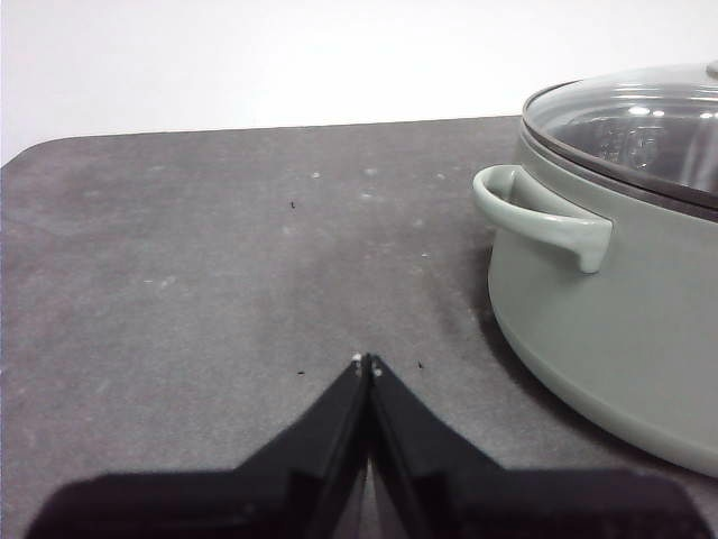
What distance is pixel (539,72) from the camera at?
It's 756 millimeters away.
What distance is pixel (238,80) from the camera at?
It's 716 millimeters away.
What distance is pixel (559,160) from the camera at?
It's 228 millimeters away.
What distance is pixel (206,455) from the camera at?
It's 256 millimeters away.
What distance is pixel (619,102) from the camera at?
It's 324 millimeters away.
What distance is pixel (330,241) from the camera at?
It's 445 millimeters away.
